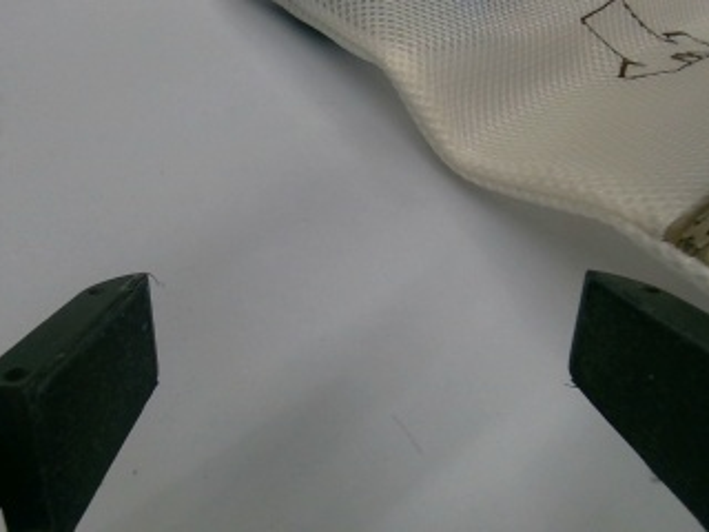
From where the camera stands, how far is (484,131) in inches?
8.14

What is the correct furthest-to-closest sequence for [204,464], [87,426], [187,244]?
1. [187,244]
2. [204,464]
3. [87,426]

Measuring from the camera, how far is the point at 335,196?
0.643ft

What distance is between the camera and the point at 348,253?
0.591 feet

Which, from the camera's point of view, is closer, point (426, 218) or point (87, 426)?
point (87, 426)

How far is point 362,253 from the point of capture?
0.18 metres

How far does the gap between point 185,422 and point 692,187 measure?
15.7cm

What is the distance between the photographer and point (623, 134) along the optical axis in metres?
0.22

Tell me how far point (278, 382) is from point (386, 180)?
96mm

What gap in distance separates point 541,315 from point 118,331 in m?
0.14

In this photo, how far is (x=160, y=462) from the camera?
0.441ft

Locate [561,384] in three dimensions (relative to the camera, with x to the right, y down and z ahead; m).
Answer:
(0.064, 0.037, 0.157)

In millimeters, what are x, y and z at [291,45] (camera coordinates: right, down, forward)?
(-34, -118, 254)

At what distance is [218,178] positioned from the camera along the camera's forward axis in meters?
0.20

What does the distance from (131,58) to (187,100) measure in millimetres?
50

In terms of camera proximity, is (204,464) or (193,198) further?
(193,198)

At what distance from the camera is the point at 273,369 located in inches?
6.02
